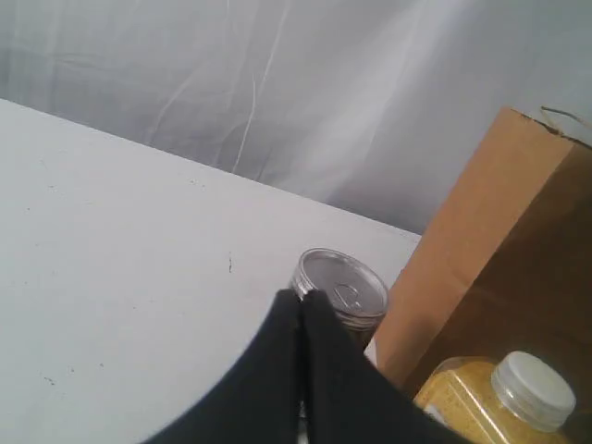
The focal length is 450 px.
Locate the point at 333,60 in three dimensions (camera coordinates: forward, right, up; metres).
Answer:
(0.729, 0.062, 0.225)

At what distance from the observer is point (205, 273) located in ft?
1.56

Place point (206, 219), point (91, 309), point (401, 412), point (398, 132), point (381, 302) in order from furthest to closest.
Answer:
point (398, 132) > point (206, 219) > point (91, 309) > point (381, 302) > point (401, 412)

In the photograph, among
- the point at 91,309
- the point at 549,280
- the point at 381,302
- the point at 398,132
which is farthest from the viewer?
the point at 398,132

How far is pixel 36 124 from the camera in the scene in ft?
2.05

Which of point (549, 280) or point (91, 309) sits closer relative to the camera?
point (549, 280)

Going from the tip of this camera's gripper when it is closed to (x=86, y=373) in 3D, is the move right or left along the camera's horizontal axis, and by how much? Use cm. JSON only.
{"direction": "left", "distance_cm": 14.5}

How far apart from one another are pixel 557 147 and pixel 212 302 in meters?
0.31

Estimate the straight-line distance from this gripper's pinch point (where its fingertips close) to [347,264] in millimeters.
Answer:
182

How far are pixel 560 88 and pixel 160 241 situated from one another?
67.1 centimetres

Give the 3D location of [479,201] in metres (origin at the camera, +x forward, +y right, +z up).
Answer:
(0.357, 0.144, 0.000)

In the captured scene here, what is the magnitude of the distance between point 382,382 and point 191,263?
42.5 cm

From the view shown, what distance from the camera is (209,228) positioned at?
560 millimetres

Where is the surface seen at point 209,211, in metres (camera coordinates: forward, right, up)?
(0.600, -0.112, -0.013)

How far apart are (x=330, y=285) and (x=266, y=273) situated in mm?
251

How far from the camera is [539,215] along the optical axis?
0.30 m

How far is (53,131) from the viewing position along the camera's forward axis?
625 millimetres

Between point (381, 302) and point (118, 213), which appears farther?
point (118, 213)

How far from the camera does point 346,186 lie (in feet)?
2.70

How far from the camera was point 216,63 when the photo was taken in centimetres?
72.4

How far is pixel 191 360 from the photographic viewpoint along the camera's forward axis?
0.36 meters

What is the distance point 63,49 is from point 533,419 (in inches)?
29.59

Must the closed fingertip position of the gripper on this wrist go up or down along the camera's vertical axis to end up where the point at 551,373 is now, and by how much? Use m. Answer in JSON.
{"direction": "down", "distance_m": 0.059}

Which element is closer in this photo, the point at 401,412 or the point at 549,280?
the point at 401,412

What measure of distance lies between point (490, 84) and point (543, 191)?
1.659 ft

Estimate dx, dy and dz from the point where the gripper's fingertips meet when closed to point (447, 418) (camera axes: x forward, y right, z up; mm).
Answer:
(142, 85, -92)

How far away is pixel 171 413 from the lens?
315mm
